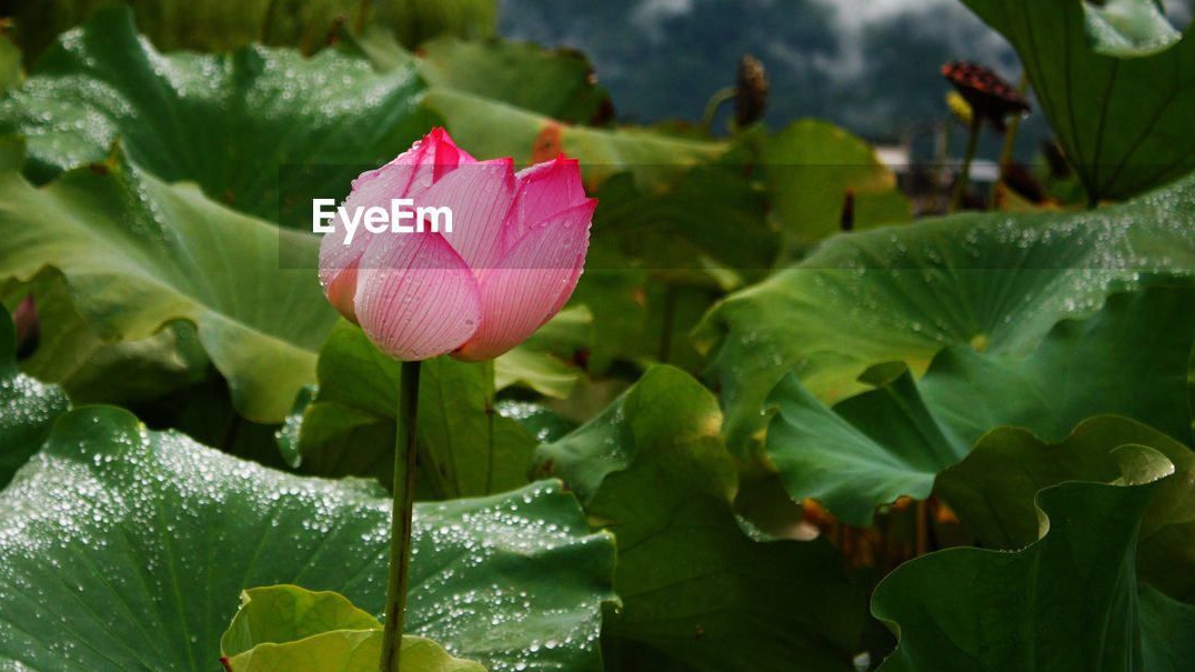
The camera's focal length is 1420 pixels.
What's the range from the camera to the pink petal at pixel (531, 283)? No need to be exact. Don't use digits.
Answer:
Fifty-nine centimetres
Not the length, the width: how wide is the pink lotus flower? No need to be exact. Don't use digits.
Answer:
Twelve centimetres
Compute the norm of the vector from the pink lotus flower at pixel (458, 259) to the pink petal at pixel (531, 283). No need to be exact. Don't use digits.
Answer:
Three centimetres
